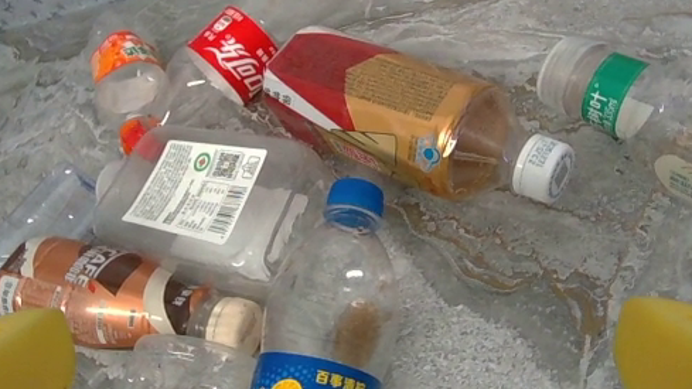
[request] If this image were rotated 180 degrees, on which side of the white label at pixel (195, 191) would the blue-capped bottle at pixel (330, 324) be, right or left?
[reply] Left
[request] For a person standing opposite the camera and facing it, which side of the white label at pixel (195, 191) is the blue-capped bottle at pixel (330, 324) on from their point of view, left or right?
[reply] Left
